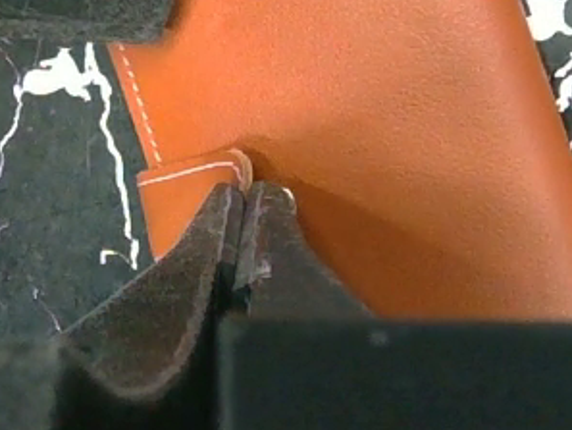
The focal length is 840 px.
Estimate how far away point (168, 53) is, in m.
0.164
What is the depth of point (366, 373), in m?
0.033
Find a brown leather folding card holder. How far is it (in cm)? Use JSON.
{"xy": [376, 97], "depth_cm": 14.8}
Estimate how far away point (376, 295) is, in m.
0.150
